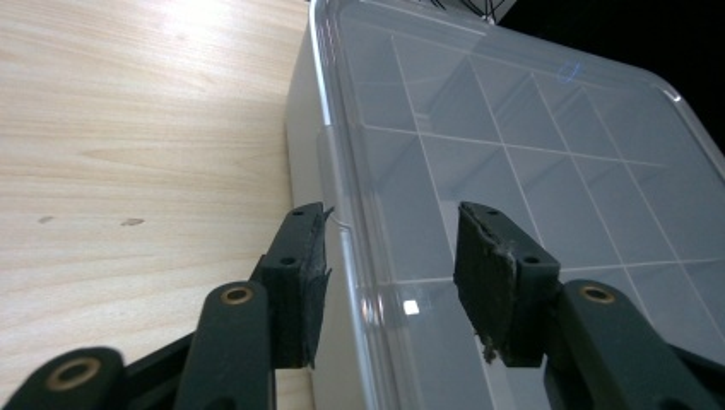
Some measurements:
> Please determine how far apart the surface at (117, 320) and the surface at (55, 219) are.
0.054 m
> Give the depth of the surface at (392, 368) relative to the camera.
0.114 m
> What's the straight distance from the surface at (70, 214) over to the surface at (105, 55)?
0.100 m
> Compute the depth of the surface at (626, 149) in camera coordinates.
0.278 m
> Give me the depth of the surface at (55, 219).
0.165 m
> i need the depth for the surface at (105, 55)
0.210 m
